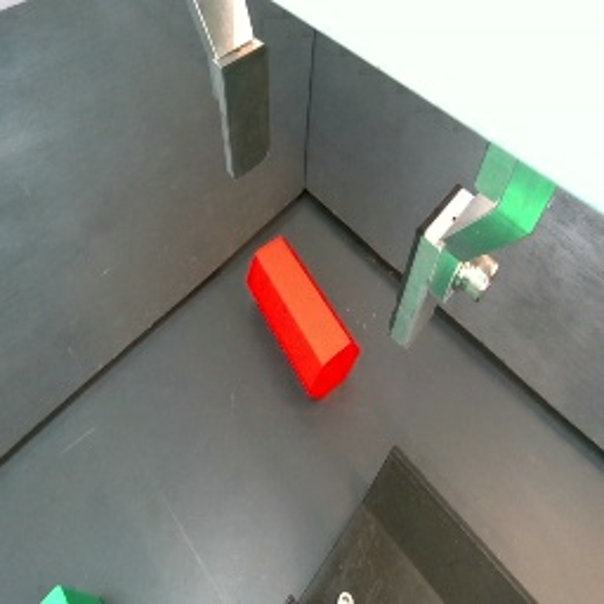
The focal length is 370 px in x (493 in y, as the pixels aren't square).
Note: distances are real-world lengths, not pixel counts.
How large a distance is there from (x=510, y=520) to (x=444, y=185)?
0.209 m

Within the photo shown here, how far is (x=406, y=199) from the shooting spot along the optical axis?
1.139ft

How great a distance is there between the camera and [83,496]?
271 millimetres

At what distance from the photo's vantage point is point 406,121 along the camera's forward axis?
0.348m

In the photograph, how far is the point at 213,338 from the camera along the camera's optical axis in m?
0.332

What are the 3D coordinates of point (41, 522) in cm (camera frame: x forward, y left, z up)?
(26.3, 18.3, -11.8)

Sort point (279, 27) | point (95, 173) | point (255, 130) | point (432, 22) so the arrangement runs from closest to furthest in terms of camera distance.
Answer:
1. point (432, 22)
2. point (255, 130)
3. point (95, 173)
4. point (279, 27)

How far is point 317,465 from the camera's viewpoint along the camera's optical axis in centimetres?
28.0

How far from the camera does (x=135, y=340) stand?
13.00 inches

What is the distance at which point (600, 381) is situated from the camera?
0.900 ft

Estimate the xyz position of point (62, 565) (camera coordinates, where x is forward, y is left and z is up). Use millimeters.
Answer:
(251, 160, -134)

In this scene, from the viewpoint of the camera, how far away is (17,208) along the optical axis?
27.6 cm

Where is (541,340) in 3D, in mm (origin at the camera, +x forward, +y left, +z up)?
(292, -197, -22)

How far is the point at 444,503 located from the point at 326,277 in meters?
0.184

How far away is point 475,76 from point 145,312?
30.9 centimetres

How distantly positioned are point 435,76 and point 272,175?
12.59 inches

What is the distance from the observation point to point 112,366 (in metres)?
0.319

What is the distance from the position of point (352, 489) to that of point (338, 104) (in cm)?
28.2

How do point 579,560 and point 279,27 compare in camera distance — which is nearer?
point 579,560

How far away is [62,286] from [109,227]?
5.1 cm

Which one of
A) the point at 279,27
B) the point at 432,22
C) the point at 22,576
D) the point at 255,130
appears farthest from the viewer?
the point at 279,27

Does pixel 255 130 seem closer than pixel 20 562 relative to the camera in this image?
Yes

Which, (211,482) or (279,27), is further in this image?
(279,27)
